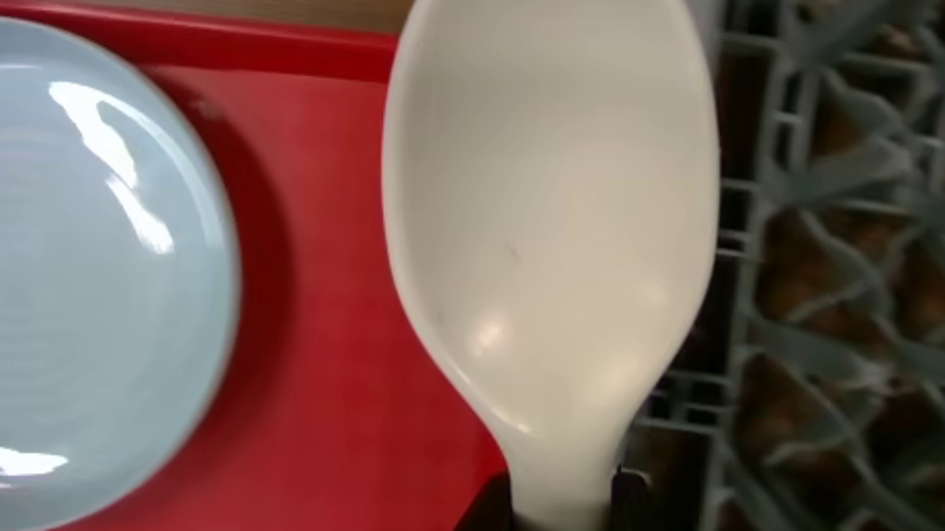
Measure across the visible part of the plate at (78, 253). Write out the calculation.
True size ≈ 17.9 cm
Edge pixels: (75, 37), (75, 519)
Apparent size = 519 - 37 = 482 px
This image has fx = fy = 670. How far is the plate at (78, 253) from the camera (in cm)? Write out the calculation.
Distance = focal length × true size / apparent size = 670 × 17.9 / 482 = 24.9 cm
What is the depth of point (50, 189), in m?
0.251
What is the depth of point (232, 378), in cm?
25.5
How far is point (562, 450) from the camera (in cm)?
8.7
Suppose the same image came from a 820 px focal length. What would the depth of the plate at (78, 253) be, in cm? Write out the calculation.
Distance = focal length × true size / apparent size = 820 × 17.9 / 482 = 30.5 cm
